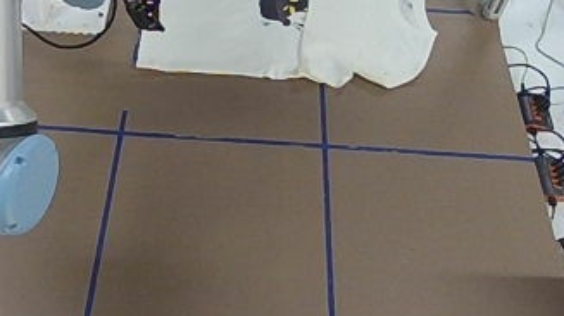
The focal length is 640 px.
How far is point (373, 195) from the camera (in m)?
1.176
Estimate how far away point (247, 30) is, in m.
1.417
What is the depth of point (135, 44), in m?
1.395
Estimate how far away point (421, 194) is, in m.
1.178
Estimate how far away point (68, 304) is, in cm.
105.1
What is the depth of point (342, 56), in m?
1.346
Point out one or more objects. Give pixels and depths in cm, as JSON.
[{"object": "small black electronics board", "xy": [535, 104], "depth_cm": 137.7}]
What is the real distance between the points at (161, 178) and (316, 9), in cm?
56.6
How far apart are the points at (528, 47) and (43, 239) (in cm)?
121.6
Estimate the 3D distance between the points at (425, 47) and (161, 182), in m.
0.656
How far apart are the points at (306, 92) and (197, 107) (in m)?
0.229
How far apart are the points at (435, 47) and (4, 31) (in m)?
1.015
